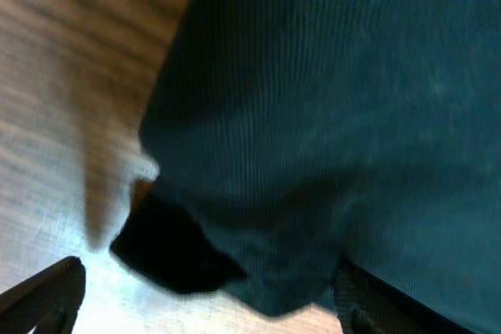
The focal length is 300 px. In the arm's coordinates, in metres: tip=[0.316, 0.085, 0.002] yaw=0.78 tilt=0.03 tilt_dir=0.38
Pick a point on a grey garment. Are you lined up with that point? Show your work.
Grey garment: pixel (325, 128)
Going straight down, the gripper lands at: (208, 253)
Offset right in the picture ≈ 0.033 m
Offset up in the picture ≈ 0.045 m
Picture right, in the arm's axes = (cos(yaw), sin(yaw)) = (cos(0.78), sin(0.78)) = (0.711, 0.703)
Picture up, in the arm's axes = (-sin(yaw), cos(yaw)) = (-0.703, 0.711)
Move = offset right · picture right + offset up · picture up = 0.033 · (0.711, 0.703) + 0.045 · (-0.703, 0.711) = (-0.008, 0.055) m
New position = tip + move = (0.316, 0.085) + (-0.008, 0.055) = (0.308, 0.140) m
Distance to move = √((-0.008)² + 0.055²) = 0.056 m
Lined up (within 0.02 m)? 0.056 ≥ 0.02, so no
